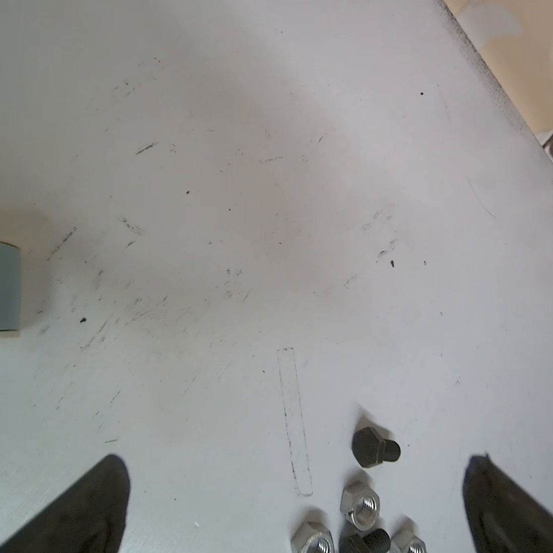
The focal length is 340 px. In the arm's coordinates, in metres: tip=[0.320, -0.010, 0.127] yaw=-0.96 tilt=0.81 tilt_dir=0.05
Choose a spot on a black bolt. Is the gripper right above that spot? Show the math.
Black bolt: pixel (374, 449)
Spot straight below the gripper: (195, 414)
Offset right in the image: about 0.114 m
Offset up in the image: about -0.026 m
Image right, in the arm's axes = (cos(yaw), sin(yaw)) = (cos(-0.96), sin(-0.96)) = (0.574, -0.819)
Image up, in the arm's axes = (-sin(yaw), cos(yaw)) = (0.819, 0.574)
Move = offset right * image right + offset up * image up = 0.114 * (0.574, -0.819) + (-0.026) * (0.819, 0.574) = (0.044, -0.108) m
Target = tip + move = (0.320, -0.010) + (0.044, -0.108) = (0.364, -0.118) m
Distance to move = sqrt(0.044^2 + (-0.108)^2) = 0.117 m
Lined up (within 0.02 m)? 0.117 >= 0.02, so no
